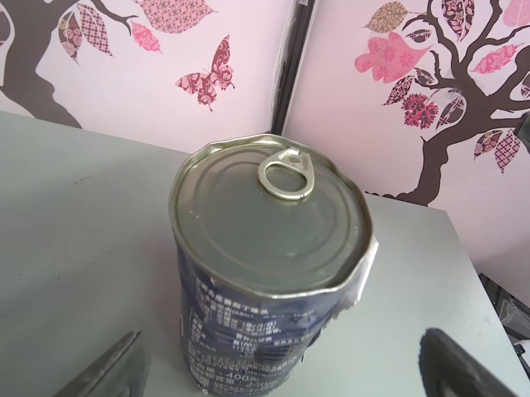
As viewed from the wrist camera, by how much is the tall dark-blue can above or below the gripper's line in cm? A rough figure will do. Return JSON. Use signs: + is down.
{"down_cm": -3}

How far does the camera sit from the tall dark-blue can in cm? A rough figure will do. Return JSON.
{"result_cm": 10}

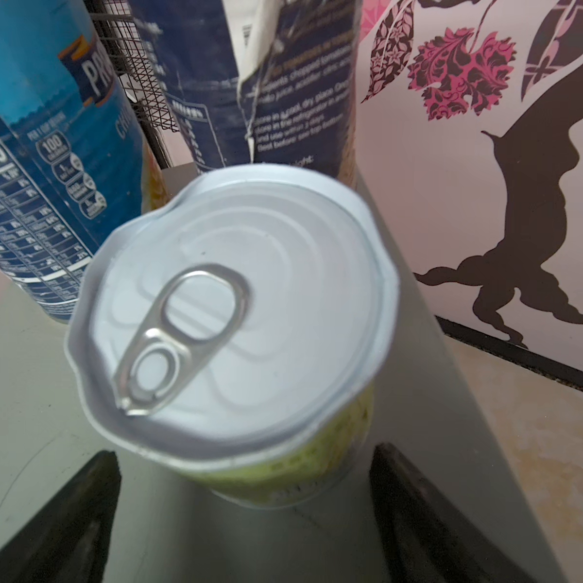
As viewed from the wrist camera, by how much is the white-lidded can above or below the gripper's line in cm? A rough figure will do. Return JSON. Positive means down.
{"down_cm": -5}

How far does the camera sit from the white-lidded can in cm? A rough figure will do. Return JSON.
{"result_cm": 7}

